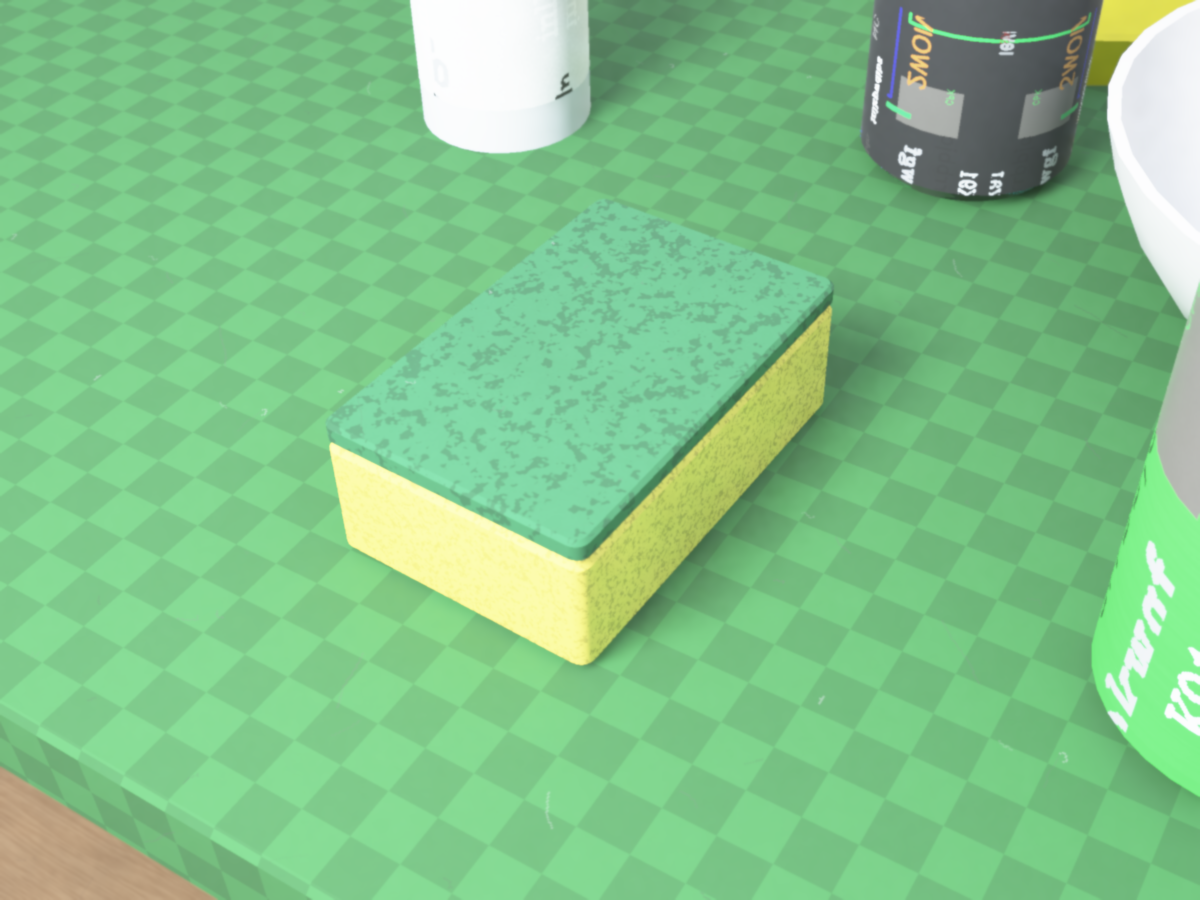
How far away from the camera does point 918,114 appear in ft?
1.437

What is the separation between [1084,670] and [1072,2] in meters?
0.193

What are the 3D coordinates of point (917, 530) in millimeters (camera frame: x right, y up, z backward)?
(74, -19, -354)

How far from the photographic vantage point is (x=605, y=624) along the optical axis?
32.2 cm

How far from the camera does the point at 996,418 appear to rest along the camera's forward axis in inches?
15.05

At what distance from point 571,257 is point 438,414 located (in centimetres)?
6.5

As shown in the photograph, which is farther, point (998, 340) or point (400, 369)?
point (998, 340)

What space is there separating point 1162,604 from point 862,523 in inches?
3.52

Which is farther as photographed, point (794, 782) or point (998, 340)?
point (998, 340)

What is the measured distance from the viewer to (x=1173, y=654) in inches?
10.97

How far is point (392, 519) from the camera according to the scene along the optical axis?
1.095 feet

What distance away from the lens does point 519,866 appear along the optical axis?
0.950 feet

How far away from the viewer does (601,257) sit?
1.218 feet

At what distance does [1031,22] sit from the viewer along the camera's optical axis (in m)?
0.411

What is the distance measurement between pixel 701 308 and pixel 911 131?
12.6 centimetres

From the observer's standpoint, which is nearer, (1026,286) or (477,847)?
(477,847)

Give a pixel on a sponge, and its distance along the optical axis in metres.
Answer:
(583,423), 0.326 metres

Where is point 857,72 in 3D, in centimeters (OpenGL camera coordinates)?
(8.8, 12.9, -51.7)
